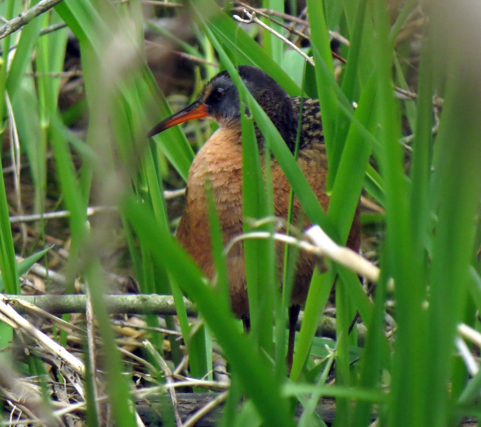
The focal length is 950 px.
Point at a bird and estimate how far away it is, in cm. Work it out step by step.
Position in the image: (229, 178)
Edges: (243, 65), (289, 370)
Span in the image = sqrt((289 - 243)^2 + (370 - 65)^2) = 308 px
True span ≈ 15.5 cm
Distance from the camera = focal length * true span / span in the image = 950 * 15.5 / 308 = 47.8 cm
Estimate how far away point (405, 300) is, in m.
0.297
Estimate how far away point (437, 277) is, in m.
0.296
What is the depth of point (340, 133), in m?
0.378
